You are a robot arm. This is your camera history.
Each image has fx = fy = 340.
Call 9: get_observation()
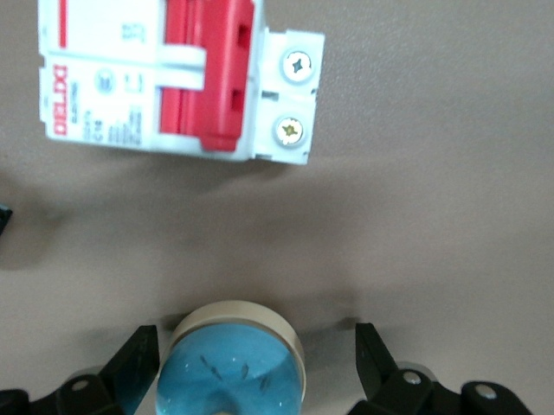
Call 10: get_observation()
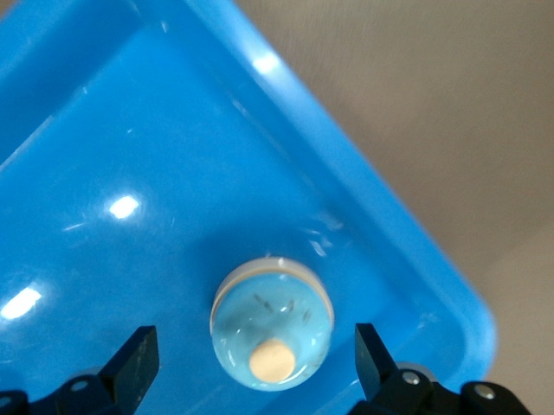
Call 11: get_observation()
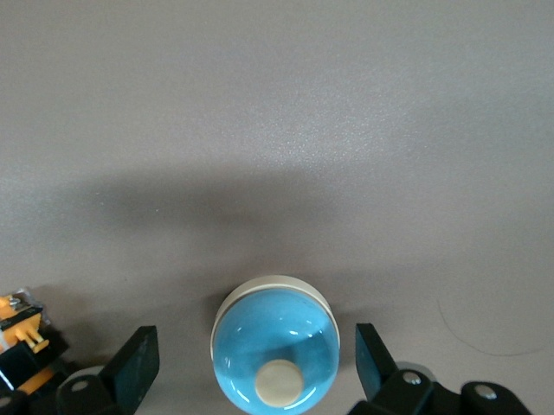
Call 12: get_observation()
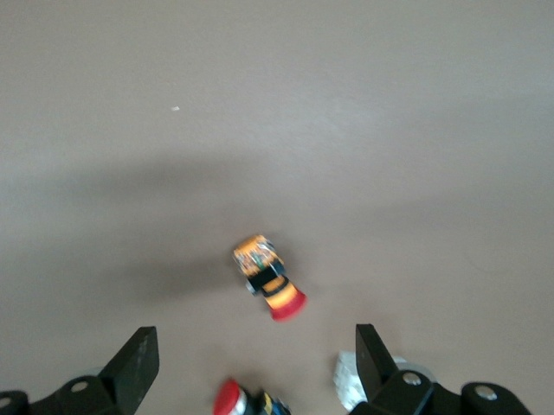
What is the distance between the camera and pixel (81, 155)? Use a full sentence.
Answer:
The range from the camera to pixel (81, 155) is 29.1 centimetres.
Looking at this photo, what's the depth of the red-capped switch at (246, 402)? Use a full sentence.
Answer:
The camera's distance to the red-capped switch at (246, 402) comes out to 32.6 centimetres.
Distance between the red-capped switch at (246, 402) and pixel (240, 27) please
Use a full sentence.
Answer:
The direct distance between the red-capped switch at (246, 402) and pixel (240, 27) works out to 34.9 centimetres.
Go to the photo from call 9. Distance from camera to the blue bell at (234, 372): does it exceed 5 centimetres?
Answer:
Yes
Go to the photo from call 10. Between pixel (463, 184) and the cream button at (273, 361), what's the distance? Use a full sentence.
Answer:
A straight line from pixel (463, 184) to the cream button at (273, 361) would be 13.6 centimetres long.
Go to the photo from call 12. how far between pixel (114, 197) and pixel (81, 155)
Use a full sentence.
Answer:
The segment joining pixel (114, 197) and pixel (81, 155) has a length of 4.5 centimetres.
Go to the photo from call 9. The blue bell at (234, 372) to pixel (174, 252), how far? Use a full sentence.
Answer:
distance from the blue bell at (234, 372) to pixel (174, 252) is roughly 5.6 centimetres
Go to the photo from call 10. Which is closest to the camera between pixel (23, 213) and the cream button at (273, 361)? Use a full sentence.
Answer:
For pixel (23, 213) versus the cream button at (273, 361), closer to the camera is the cream button at (273, 361).
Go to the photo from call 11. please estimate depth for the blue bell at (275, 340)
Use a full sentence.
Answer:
The camera's distance to the blue bell at (275, 340) comes out to 13.6 centimetres.
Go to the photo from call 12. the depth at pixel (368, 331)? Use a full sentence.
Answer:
Pixel (368, 331) is at a depth of 13.7 centimetres.
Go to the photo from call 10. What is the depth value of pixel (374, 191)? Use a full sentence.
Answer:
Pixel (374, 191) is at a depth of 14.7 centimetres.
